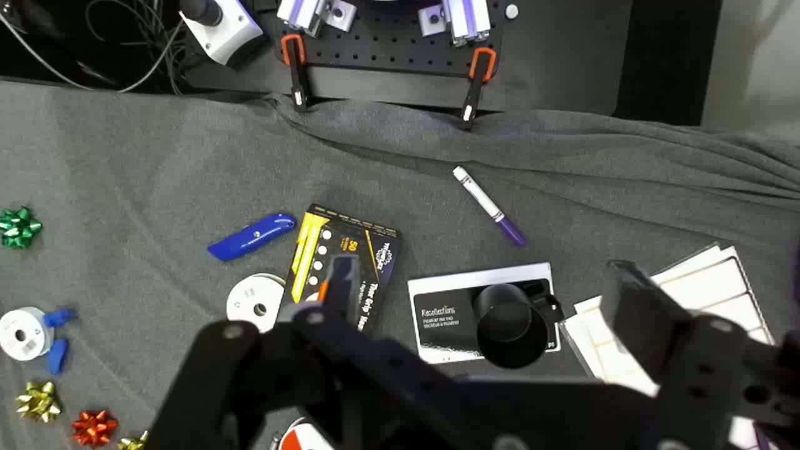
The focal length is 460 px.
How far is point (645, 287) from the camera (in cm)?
13.8
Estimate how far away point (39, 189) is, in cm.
72.3
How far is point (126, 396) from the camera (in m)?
0.741
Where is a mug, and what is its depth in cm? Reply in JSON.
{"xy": [510, 322], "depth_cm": 60.3}
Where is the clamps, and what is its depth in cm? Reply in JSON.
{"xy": [474, 94], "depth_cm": 60.6}
